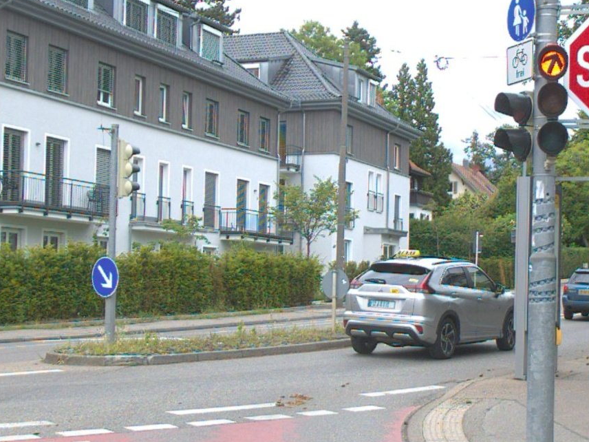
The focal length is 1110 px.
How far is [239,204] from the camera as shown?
5102cm

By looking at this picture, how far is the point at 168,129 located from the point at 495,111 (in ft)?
121

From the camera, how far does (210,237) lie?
1900 inches

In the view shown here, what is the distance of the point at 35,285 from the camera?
2976 centimetres

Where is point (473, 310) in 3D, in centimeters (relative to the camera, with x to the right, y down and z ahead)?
(314, 150, 1939)

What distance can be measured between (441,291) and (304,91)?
43.2 m

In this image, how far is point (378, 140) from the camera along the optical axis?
213 feet

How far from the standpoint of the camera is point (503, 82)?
356 inches

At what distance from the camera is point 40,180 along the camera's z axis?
3800 cm

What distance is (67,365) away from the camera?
1676 cm

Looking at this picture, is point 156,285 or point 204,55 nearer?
point 156,285

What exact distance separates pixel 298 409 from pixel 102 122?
3046 cm

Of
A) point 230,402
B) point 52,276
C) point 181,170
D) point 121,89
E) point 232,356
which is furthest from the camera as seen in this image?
point 181,170

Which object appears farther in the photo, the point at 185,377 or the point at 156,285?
the point at 156,285

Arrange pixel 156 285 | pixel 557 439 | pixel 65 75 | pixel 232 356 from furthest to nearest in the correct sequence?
1. pixel 65 75
2. pixel 156 285
3. pixel 232 356
4. pixel 557 439

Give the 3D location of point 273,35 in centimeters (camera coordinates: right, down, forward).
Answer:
(-124, -1067, 6792)

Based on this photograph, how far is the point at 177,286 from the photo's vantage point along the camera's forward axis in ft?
111

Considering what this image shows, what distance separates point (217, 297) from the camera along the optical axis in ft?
116

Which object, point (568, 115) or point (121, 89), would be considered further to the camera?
point (121, 89)

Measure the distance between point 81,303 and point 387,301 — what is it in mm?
14762

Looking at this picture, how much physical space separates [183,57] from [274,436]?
1480 inches

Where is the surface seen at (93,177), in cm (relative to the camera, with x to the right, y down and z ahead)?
(-725, -147, 4070)

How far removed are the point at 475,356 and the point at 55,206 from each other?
23084 millimetres
